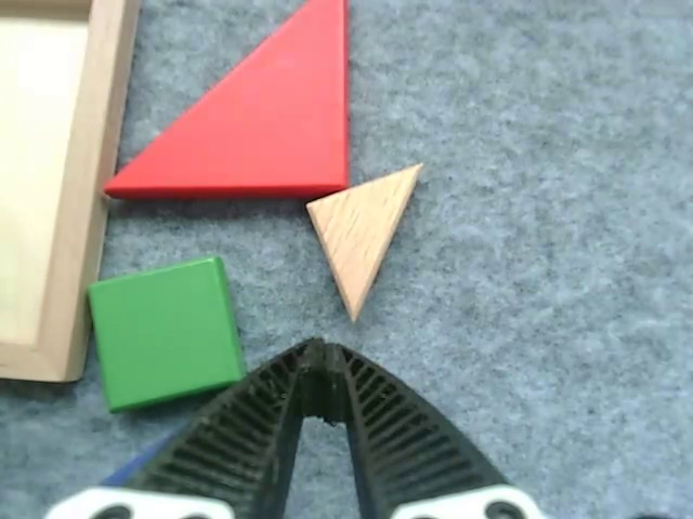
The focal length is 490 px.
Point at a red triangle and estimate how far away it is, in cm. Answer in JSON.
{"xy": [271, 130], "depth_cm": 13.7}
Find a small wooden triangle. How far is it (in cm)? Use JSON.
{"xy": [362, 231], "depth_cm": 13.1}
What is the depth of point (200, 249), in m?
0.141
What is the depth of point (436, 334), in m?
0.137
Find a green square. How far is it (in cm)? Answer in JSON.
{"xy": [165, 329], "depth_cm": 12.8}
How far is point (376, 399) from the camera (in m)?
0.103
